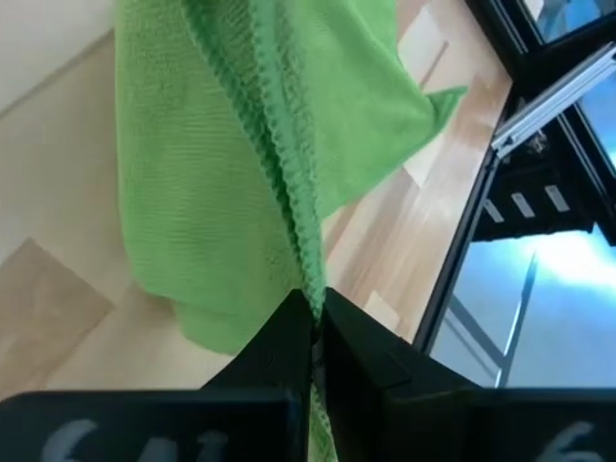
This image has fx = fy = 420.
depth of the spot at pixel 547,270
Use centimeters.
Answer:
229.6
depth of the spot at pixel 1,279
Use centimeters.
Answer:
15.5
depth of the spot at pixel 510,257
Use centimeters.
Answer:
207.3
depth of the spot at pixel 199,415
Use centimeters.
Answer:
3.4
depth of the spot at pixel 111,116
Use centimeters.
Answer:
19.3
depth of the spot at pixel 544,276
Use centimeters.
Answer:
226.4
